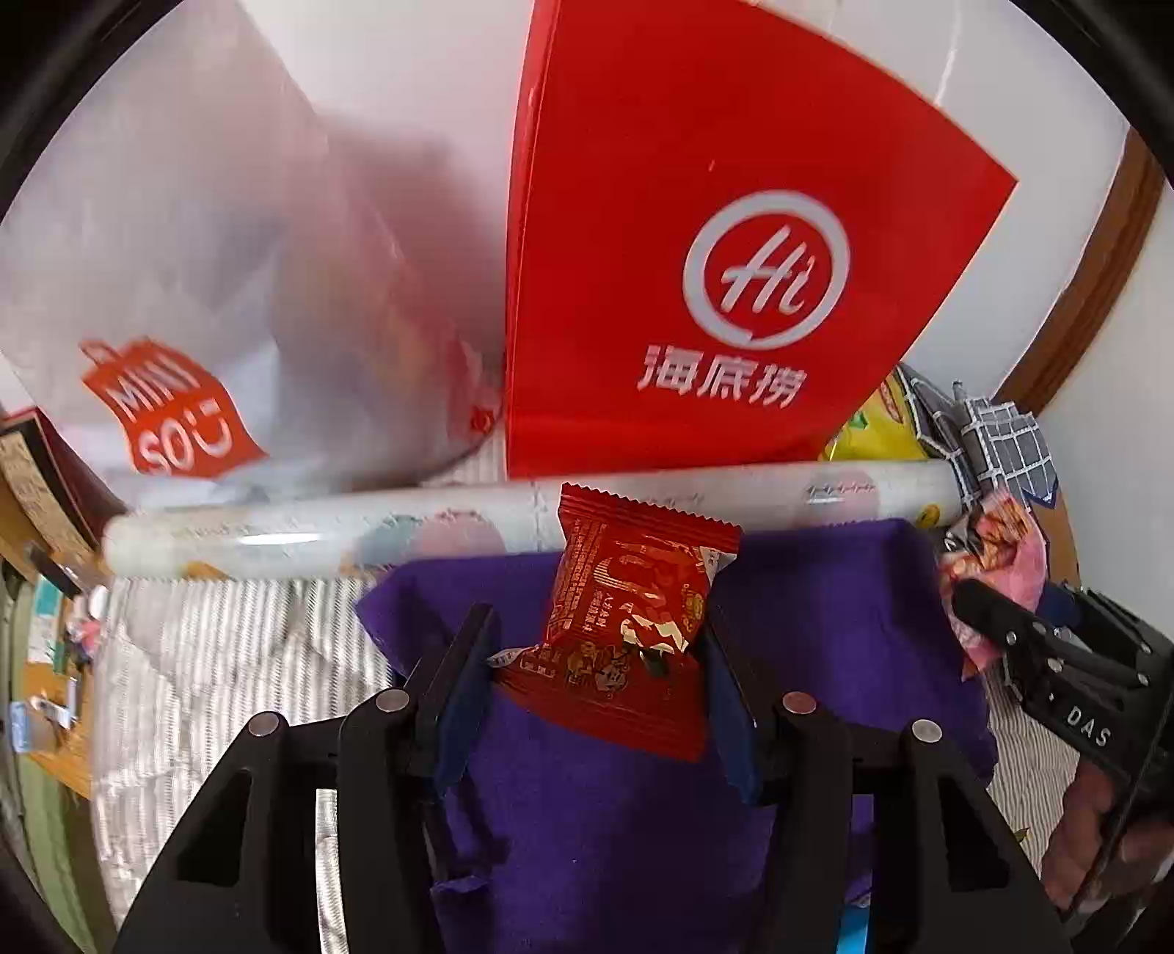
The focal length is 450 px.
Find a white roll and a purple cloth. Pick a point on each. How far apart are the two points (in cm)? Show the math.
White roll: pixel (331, 529), depth ≈ 18.6 cm
Purple cloth: pixel (588, 823), depth ≈ 16.8 cm
Offset across the image ≈ 18.0 cm
Depth offset = 18.6 − 16.8 = 1.8 cm
Distance = √(offset across the image² + depth offset²) = √(18.0² + 1.8²) = 18.1 cm
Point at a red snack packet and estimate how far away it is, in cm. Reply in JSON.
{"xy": [624, 617], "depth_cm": 9.7}
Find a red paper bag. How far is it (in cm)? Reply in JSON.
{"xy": [734, 257], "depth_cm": 16.9}
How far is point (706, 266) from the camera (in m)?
0.17
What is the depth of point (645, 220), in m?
0.15
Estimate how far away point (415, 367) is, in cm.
20.4
